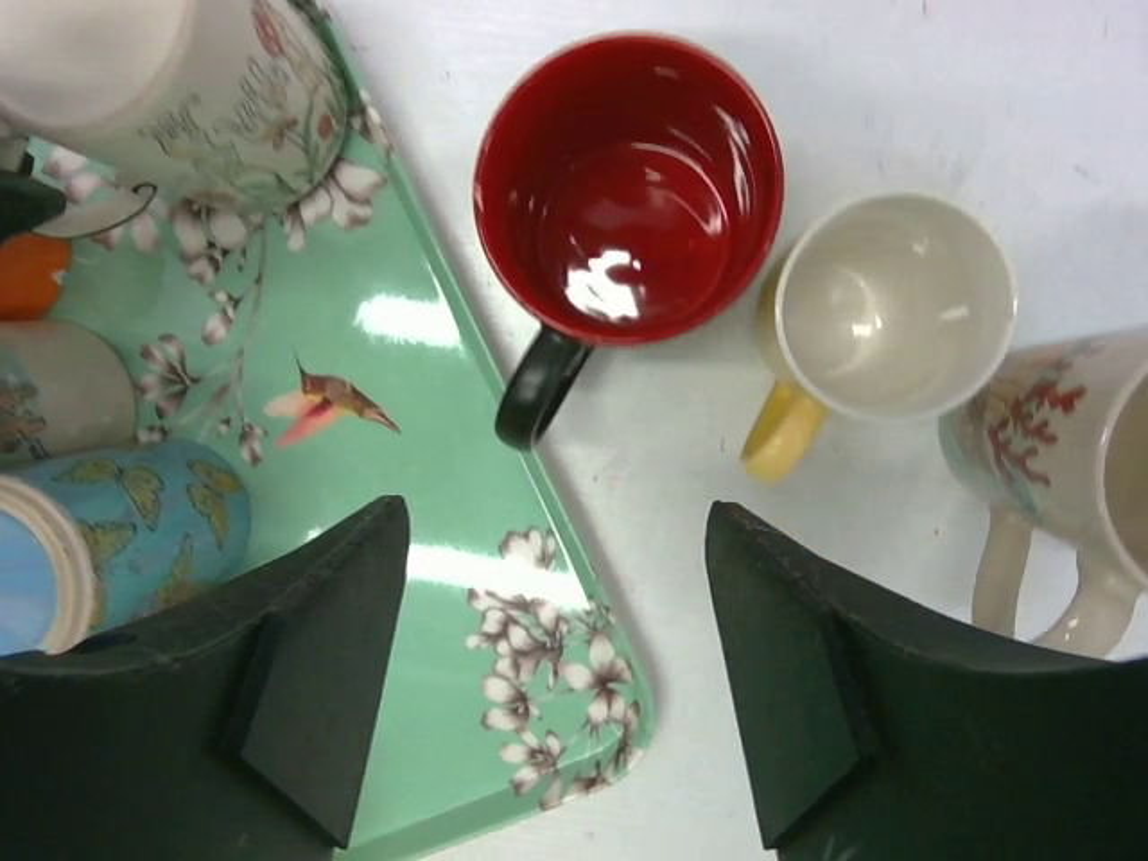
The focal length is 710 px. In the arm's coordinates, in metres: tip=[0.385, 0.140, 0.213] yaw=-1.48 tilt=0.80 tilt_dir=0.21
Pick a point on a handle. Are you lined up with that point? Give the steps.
Handle: at (540, 384)
Spot straight below the gripper: (610, 435)
Error right in the image ≈ -0.020 m
Error up in the image ≈ 0.026 m
Image right, in the arm's axes = (cos(yaw), sin(yaw)) = (cos(-1.48), sin(-1.48)) = (0.091, -0.996)
Image up, in the arm's axes = (-sin(yaw), cos(yaw)) = (0.996, 0.091)
Move = error right * image right + error up * image up = -0.020 * (0.091, -0.996) + 0.026 * (0.996, 0.091) = (0.024, 0.022) m
Goal = tip + move = (0.385, 0.140) + (0.024, 0.022) = (0.409, 0.162) m
Distance to move = sqrt(0.024^2 + 0.022^2) = 0.033 m
Lined up (within 0.02 m)? 0.033 >= 0.02, so no
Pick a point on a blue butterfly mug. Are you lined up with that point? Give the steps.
Blue butterfly mug: at (113, 533)
Spot straight below the gripper: (610, 435)
Error right in the image ≈ -0.193 m
Error up in the image ≈ -0.036 m
Image right, in the arm's axes = (cos(yaw), sin(yaw)) = (cos(-1.48), sin(-1.48)) = (0.091, -0.996)
Image up, in the arm's axes = (-sin(yaw), cos(yaw)) = (0.996, 0.091)
Move = error right * image right + error up * image up = -0.193 * (0.091, -0.996) + (-0.036) * (0.996, 0.091) = (-0.053, 0.189) m
Goal = tip + move = (0.385, 0.140) + (-0.053, 0.189) = (0.332, 0.329) m
Distance to move = sqrt((-0.053)^2 + 0.189^2) = 0.196 m
Lined up (within 0.02 m)? 0.196 >= 0.02, so no
